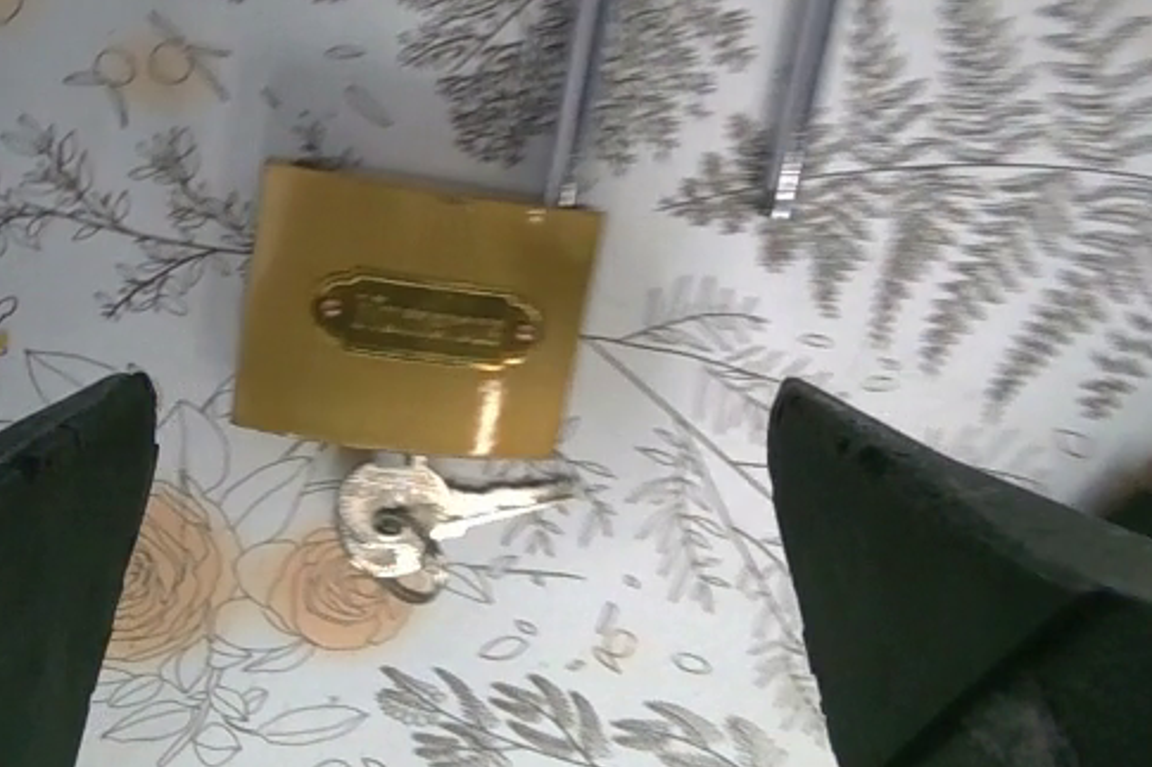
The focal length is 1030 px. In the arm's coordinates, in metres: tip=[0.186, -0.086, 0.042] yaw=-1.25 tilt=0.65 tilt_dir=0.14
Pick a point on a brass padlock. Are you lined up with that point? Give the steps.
Brass padlock: pixel (416, 281)
Going straight down, the gripper lands at: (437, 352)
Gap right in the picture ≈ -0.003 m
Gap up in the picture ≈ 0.013 m
Picture right, in the arm's axes = (cos(yaw), sin(yaw)) = (cos(-1.25), sin(-1.25)) = (0.315, -0.949)
Picture up, in the arm's axes = (-sin(yaw), cos(yaw)) = (0.949, 0.315)
Move = gap right × picture right + gap up × picture up = -0.003 × (0.315, -0.949) + 0.013 × (0.949, 0.315) = (0.011, 0.007) m
New position = tip + move = (0.186, -0.086) + (0.011, 0.007) = (0.197, -0.079) m
Length of the move = √(0.011² + 0.007²) = 0.013 m
Lined up (within 0.02 m)? 0.013 < 0.02, so yes
